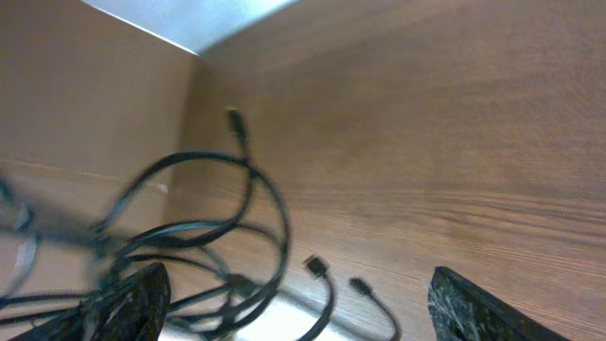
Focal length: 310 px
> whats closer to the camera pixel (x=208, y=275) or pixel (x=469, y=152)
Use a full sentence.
Of pixel (x=469, y=152) and pixel (x=208, y=275), the one nearer the lens is pixel (x=469, y=152).
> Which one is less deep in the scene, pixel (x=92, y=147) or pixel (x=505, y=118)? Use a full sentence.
Between pixel (x=92, y=147) and pixel (x=505, y=118), the one more in the foreground is pixel (x=505, y=118).
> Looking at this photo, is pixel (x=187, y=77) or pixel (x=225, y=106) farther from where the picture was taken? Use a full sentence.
Of the two, pixel (x=187, y=77) and pixel (x=225, y=106), the farther is pixel (x=187, y=77).
